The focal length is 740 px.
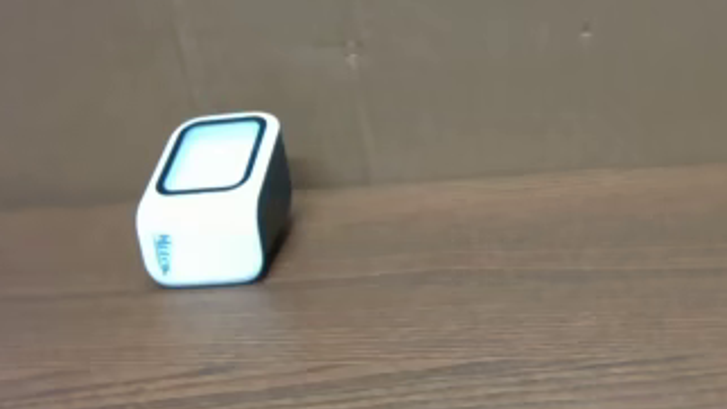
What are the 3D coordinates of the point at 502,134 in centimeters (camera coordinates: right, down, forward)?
(11.8, -5.9, 60.9)

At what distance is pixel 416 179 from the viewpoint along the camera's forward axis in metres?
0.645

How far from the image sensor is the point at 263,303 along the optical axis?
0.501 m

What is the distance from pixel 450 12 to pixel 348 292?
24.0cm

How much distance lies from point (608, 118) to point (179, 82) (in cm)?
37.0

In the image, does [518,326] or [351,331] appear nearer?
[518,326]

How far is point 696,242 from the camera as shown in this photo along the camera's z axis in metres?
0.468

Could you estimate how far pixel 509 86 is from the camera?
0.591 meters

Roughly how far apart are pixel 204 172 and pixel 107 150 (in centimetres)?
21.0

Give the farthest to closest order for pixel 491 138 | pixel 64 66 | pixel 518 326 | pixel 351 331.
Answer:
pixel 64 66 → pixel 491 138 → pixel 351 331 → pixel 518 326

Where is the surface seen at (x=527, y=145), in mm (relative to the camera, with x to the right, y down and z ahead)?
(139, -50, 607)

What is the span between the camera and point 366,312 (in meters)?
0.465

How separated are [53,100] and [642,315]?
55.5cm

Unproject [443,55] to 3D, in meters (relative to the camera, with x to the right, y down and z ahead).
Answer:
(0.066, -0.121, 0.594)

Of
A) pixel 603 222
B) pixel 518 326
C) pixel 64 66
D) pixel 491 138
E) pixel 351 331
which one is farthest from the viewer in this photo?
pixel 64 66

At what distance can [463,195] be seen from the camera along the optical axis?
23.60 inches

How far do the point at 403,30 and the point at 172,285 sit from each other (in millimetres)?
265

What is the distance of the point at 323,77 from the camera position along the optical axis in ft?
2.058

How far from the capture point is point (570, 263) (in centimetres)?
47.4

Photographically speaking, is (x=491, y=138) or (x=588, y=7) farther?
(x=491, y=138)

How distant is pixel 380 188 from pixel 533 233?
165 mm

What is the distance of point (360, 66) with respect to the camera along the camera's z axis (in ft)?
2.019

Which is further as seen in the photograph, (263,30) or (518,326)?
(263,30)
